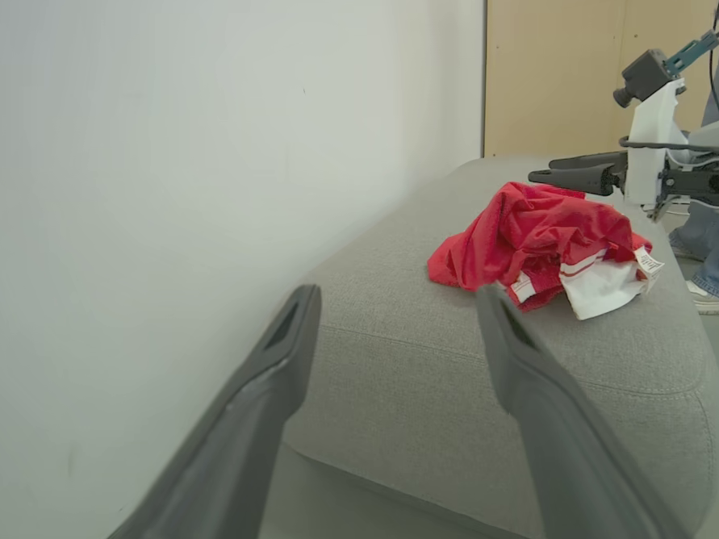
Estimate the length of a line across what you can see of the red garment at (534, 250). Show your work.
Physical span ≈ 14.3 cm
Opposite edges: (503, 187), (556, 293)
Span in the image = √((556 - 503)² + (293 - 187)²) = 119 px
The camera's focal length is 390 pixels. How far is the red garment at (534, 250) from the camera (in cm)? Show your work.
Distance = focal length · physical span / span in the image = 390 · 14.3 / 119 = 46.9 cm
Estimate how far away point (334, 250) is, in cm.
101.8
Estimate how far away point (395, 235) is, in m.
0.731
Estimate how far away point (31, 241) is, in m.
0.463
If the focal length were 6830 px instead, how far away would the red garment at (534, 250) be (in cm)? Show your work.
Distance = focal length · physical span / span in the image = 6830 · 14.3 / 119 = 820.7 cm
